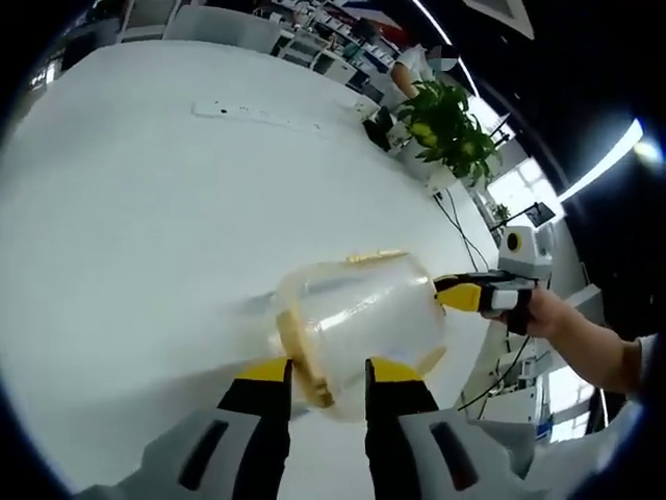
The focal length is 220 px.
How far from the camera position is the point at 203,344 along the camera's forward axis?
13.9 centimetres

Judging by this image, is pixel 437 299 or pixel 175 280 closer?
pixel 175 280

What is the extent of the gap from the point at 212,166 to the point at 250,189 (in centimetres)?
5.6

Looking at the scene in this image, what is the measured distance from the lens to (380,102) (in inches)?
41.35

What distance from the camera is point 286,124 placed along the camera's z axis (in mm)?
344

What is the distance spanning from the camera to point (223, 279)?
0.173 metres

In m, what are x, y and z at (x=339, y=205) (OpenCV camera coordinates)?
(0.016, -0.076, 0.316)

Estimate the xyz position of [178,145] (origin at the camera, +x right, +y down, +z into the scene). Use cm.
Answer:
(-18.2, -13.6, 19.5)

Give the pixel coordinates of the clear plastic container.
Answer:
(364, 319)

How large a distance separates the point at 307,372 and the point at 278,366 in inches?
0.69

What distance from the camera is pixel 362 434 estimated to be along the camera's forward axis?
173 millimetres

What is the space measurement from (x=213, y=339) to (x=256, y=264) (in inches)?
3.18

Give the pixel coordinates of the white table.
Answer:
[134, 207]

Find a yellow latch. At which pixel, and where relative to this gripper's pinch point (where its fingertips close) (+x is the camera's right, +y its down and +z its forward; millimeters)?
(305, 356), offset (-10, 2, -15)

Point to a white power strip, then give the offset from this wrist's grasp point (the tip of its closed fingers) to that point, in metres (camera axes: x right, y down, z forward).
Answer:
[255,115], offset (-0.123, -0.296, 0.183)

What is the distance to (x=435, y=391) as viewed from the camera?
10.33 inches

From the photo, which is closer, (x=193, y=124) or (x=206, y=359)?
(x=206, y=359)

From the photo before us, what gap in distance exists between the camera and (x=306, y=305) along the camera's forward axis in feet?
0.409

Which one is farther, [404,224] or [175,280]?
[404,224]

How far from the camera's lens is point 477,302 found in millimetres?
187

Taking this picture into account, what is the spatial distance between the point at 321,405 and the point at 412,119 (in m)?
0.683

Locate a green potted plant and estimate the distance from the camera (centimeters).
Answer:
(447, 129), 46.7 centimeters
